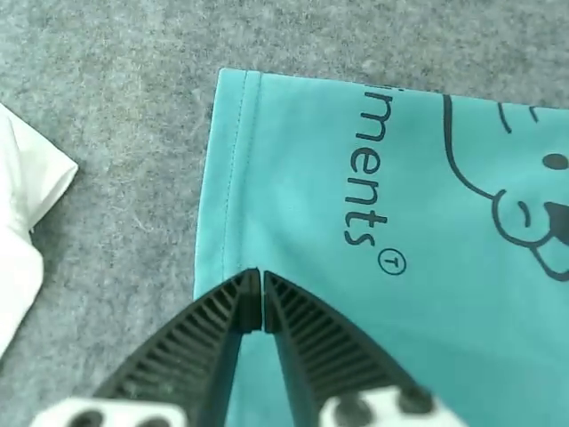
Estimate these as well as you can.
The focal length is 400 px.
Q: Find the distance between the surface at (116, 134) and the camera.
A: 17.5 centimetres
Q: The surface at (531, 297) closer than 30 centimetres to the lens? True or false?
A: true
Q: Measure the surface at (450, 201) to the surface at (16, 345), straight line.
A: 17.8 centimetres
